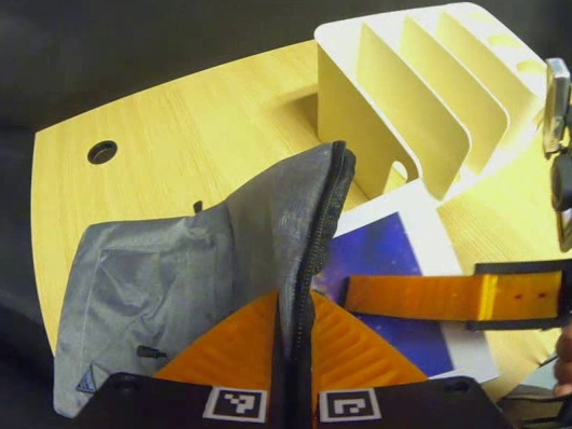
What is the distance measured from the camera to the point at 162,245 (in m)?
0.38

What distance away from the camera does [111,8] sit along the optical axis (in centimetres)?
40.2

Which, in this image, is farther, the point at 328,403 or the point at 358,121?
the point at 358,121

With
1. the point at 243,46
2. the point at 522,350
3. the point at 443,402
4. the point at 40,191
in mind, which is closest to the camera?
the point at 443,402

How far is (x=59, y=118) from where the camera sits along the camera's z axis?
539 millimetres

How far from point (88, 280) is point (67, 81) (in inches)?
16.12

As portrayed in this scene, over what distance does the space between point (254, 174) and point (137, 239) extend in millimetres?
195

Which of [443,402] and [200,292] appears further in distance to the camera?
[200,292]

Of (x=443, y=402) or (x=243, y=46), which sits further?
(x=243, y=46)

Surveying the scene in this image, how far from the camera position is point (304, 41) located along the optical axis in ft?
2.19

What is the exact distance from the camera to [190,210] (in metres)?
0.45

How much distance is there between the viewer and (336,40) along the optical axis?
40.1cm

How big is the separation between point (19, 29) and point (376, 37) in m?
0.55

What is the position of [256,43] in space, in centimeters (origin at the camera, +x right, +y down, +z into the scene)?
(-6.0, -38.9, 61.5)

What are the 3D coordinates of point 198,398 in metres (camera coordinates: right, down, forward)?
(-0.021, 0.052, 0.072)

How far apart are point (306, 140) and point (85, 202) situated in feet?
1.18

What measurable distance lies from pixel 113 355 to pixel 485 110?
55.3cm

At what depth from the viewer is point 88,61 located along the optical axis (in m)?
0.47

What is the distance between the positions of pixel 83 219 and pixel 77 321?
0.642 feet

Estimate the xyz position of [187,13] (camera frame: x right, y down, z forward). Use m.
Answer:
(-0.174, -0.386, 0.482)

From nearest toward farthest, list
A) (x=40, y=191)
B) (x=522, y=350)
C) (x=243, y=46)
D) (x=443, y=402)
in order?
(x=443, y=402) < (x=522, y=350) < (x=40, y=191) < (x=243, y=46)

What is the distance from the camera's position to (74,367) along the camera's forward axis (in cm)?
27.6

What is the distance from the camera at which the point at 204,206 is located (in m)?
0.46
